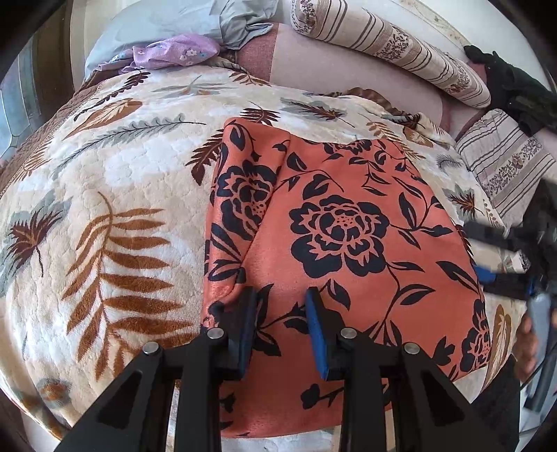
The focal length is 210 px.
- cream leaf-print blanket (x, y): x=115, y=180
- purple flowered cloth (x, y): Not visible.
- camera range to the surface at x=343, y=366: 6 cm.
